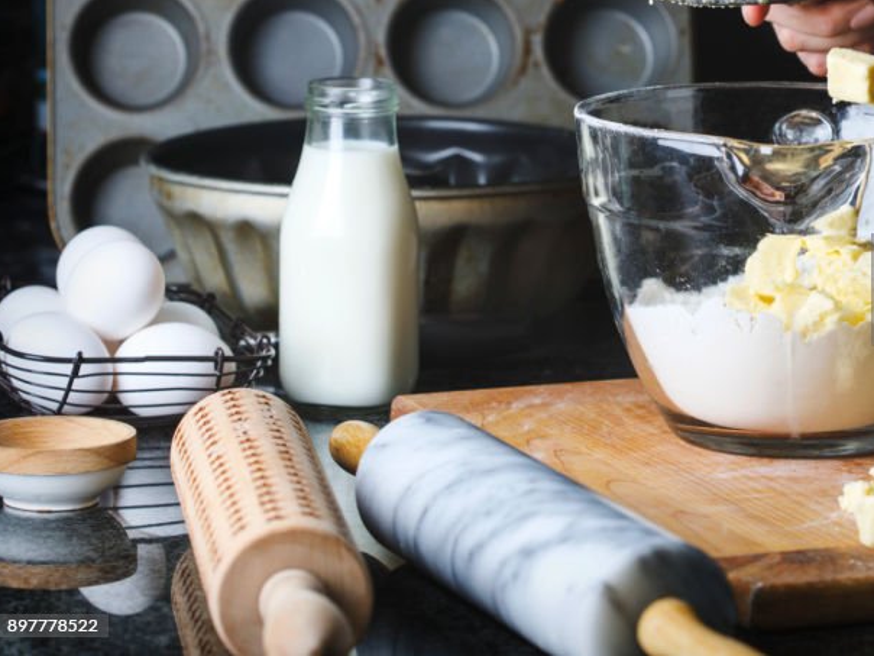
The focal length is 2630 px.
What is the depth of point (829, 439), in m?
0.941
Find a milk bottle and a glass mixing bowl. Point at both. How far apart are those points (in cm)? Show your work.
Milk bottle: at (348, 252), depth ≈ 103.3 cm
Glass mixing bowl: at (800, 288), depth ≈ 92.4 cm
Gap across the image ≈ 17.5 cm
Depth gap = 103.3 − 92.4 = 10.9 cm
Straight-line distance = √(gap across the image² + depth gap²) = √(17.5² + 10.9²) = 20.6 cm
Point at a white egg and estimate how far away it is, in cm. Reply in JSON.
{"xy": [168, 374], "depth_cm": 98.9}
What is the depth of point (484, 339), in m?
1.142
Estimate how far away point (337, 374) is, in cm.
104.2
